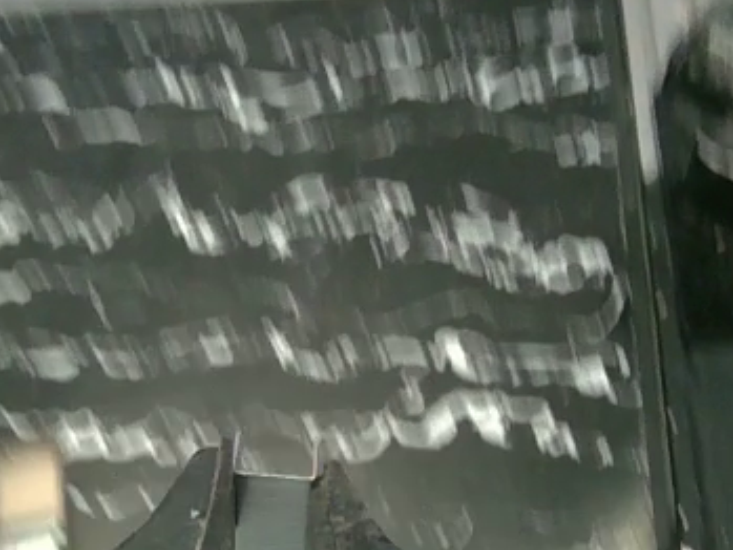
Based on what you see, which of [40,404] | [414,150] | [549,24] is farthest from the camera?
[549,24]

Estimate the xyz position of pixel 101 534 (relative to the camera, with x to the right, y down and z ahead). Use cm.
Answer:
(-14.4, 14.1, 47.2)

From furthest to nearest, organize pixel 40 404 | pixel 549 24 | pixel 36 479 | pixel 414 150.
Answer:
pixel 549 24 > pixel 414 150 > pixel 40 404 > pixel 36 479

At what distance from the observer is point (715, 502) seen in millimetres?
460

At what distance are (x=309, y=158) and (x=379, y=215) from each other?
7.0 cm

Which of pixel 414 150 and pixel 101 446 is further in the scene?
pixel 414 150

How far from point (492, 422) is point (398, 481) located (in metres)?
0.062

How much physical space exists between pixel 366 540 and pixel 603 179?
0.519 metres

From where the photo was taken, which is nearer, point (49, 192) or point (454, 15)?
point (49, 192)

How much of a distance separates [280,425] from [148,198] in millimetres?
202

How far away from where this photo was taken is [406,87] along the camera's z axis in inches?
25.89

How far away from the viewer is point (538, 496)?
0.469m

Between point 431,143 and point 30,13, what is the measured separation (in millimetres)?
367

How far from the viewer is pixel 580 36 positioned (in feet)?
2.207

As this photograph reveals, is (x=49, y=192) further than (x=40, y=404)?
Yes

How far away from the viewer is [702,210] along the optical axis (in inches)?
20.34

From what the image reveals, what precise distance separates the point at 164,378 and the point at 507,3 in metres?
0.383

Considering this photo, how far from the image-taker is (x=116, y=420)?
1.682ft

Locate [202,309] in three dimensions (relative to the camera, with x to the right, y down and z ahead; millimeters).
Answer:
(-102, 22, 556)

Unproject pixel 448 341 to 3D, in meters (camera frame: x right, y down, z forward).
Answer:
(0.046, 0.039, 0.529)

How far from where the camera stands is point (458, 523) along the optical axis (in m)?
0.463

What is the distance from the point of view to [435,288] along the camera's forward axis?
551 millimetres

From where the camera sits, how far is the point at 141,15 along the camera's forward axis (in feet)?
2.407
